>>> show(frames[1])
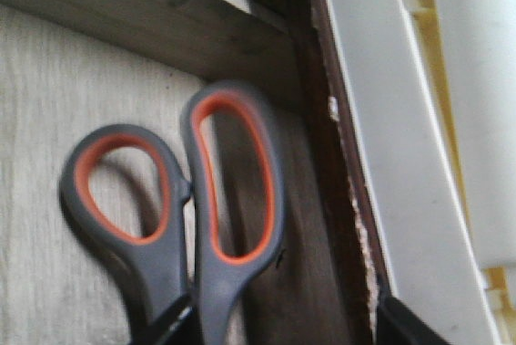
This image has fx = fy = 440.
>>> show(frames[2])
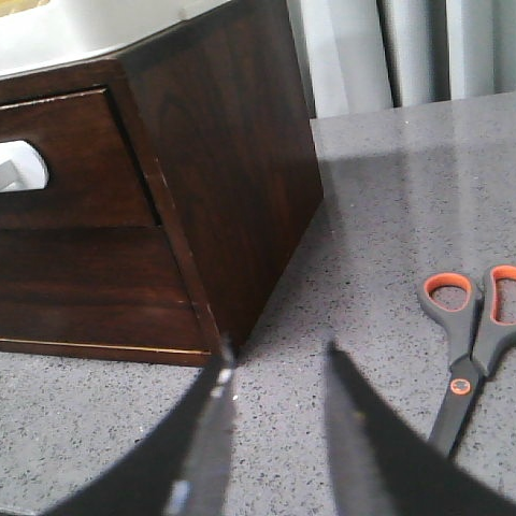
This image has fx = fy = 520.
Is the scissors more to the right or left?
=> right
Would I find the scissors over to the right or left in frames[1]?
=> left
